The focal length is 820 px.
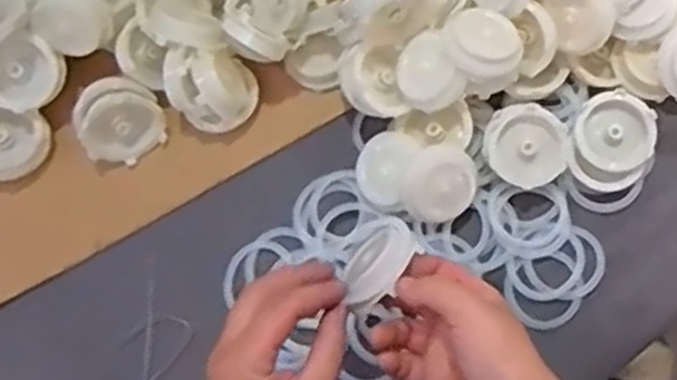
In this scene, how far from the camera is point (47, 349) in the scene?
65.7cm

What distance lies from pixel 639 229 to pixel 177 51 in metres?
0.364

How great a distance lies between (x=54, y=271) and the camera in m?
0.669

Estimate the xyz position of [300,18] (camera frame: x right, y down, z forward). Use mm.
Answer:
(-26, -129, 618)

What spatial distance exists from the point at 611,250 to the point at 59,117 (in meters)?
0.435

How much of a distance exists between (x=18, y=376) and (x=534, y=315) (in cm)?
37.6

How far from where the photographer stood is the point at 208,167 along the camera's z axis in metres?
0.670

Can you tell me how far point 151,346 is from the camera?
0.641 m

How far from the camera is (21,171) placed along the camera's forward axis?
683 mm

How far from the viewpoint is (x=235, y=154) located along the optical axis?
669 millimetres

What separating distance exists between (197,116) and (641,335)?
36.8cm

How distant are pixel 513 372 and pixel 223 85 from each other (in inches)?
12.89

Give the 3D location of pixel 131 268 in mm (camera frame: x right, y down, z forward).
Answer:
(-152, 57, 666)

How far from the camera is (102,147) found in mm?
658

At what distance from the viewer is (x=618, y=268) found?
584 millimetres

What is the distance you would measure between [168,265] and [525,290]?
271 millimetres

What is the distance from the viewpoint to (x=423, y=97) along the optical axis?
58.9 centimetres

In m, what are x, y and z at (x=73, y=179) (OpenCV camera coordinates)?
(-0.200, -0.010, 0.683)
